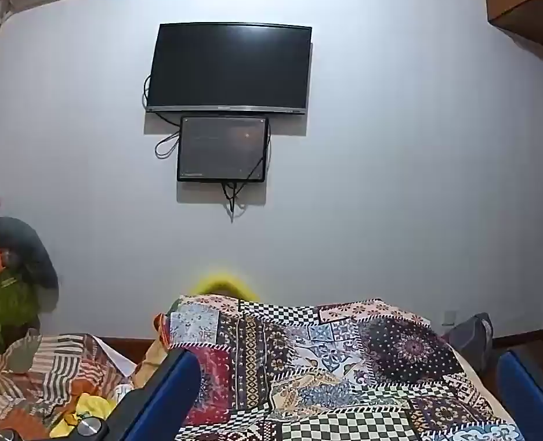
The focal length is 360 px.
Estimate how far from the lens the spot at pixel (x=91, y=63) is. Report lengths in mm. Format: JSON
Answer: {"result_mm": 1517}
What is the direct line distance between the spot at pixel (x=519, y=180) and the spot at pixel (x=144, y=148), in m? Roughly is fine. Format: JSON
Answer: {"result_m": 2.03}
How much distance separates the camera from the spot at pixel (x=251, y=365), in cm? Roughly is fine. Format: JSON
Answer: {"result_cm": 78}
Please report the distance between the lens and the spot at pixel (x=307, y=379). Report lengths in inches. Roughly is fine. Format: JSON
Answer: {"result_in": 28}
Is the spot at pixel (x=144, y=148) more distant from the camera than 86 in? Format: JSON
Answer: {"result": false}
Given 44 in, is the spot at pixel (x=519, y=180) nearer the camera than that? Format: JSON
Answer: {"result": false}
